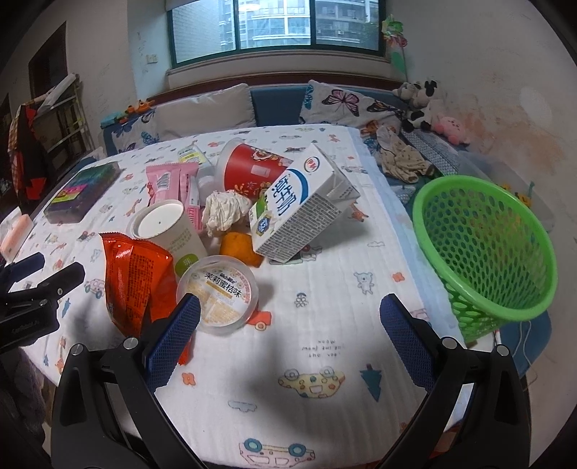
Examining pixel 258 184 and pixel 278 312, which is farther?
pixel 258 184

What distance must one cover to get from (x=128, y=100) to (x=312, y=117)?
1.399 meters

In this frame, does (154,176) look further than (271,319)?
Yes

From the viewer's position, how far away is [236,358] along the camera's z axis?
0.522 feet

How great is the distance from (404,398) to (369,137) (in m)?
1.169

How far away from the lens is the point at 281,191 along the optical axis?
216mm

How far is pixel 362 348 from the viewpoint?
162 mm

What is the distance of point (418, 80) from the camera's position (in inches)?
42.65

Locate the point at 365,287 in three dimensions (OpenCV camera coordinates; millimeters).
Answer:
(74, 54, 206)

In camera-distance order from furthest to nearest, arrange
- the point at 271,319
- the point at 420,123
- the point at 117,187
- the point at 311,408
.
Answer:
1. the point at 420,123
2. the point at 117,187
3. the point at 271,319
4. the point at 311,408

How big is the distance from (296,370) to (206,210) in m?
0.192

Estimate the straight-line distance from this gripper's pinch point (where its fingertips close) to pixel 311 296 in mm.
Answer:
80

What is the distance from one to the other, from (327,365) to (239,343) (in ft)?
0.246

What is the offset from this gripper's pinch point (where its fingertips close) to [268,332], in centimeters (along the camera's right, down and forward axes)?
(-2.0, 4.9, 4.9)

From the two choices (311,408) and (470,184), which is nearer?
(311,408)

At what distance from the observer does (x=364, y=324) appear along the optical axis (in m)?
0.178

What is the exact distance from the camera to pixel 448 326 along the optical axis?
0.529 ft

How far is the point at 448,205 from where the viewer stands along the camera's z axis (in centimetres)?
32.1

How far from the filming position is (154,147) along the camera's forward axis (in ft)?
1.842

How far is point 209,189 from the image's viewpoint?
0.279 m

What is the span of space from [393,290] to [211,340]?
0.179 m

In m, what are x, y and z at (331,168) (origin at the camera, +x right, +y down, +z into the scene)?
(0.033, -0.051, 0.170)

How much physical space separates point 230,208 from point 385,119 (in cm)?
119.7

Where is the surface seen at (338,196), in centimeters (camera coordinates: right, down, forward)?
(4.0, -3.1, 18.4)

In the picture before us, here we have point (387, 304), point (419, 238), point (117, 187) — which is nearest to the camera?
point (387, 304)

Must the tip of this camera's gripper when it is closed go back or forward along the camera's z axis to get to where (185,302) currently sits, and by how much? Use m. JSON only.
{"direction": "back", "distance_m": 0.036}

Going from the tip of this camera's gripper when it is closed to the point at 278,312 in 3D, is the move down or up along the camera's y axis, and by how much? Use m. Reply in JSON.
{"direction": "down", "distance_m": 0.035}
